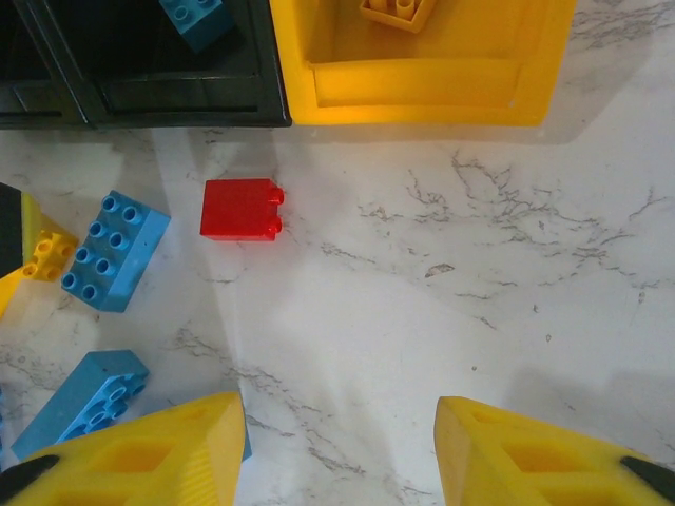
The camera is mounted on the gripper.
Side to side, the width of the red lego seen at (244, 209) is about 4.1 cm.
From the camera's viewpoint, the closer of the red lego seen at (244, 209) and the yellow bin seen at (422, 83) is the yellow bin.
